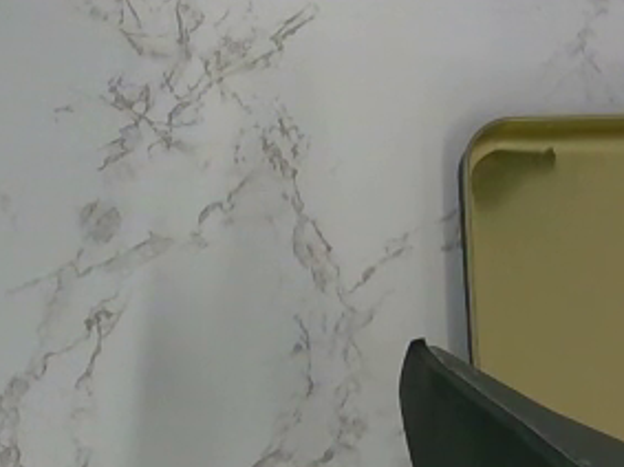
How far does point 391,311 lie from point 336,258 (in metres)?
0.023

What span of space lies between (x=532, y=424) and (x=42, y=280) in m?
0.181

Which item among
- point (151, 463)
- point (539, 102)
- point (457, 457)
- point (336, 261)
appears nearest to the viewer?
point (457, 457)

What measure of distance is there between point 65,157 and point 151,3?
5.8cm

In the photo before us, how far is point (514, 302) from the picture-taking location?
0.905 feet

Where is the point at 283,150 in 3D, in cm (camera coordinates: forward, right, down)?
(27.4, -1.0, -2.6)

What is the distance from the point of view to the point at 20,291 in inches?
9.94

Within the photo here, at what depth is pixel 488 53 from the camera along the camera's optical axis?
0.958 ft

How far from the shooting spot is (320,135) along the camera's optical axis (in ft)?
0.910

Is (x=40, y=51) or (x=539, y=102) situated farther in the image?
(x=539, y=102)

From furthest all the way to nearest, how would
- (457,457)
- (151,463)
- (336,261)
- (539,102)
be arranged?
(539,102) > (336,261) > (151,463) > (457,457)

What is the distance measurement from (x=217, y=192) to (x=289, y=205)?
0.076 feet

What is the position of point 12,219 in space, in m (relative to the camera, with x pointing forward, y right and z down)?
(0.256, -0.092, -0.004)

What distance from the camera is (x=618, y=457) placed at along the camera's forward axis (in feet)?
0.328

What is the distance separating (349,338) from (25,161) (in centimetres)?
11.4

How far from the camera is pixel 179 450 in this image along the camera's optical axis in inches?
9.97

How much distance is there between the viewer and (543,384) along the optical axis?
0.273 metres

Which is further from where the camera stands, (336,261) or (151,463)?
(336,261)

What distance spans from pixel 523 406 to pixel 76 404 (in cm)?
16.7

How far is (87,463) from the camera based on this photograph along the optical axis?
24.8 centimetres

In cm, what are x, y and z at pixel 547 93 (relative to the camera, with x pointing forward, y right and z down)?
(29.3, 7.4, -4.5)

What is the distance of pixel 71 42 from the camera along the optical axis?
0.269 m

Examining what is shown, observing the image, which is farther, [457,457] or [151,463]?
[151,463]
